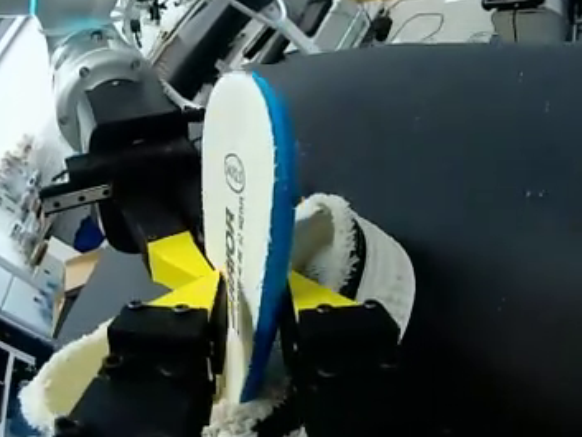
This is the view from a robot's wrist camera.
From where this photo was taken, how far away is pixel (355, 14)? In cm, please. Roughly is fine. 161 centimetres
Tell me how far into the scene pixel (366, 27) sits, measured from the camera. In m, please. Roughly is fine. 1.66 metres
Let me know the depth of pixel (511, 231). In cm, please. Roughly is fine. 13 centimetres
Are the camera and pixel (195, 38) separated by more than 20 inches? yes
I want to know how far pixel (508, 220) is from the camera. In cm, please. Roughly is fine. 14 centimetres
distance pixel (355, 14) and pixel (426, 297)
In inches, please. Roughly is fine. 73 inches
